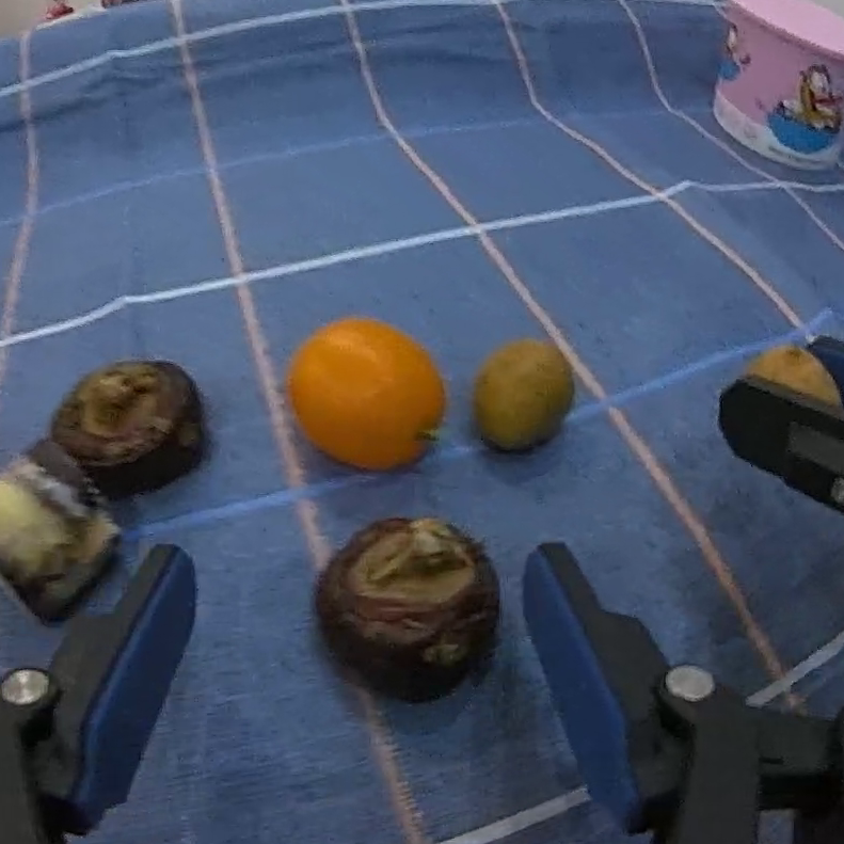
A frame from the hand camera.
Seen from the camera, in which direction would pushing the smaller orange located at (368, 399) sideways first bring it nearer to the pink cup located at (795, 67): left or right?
Right
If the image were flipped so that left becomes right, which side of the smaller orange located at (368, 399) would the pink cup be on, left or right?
Left
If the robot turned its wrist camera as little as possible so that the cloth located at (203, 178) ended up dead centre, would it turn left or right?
Left
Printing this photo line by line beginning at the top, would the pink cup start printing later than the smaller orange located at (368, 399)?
No
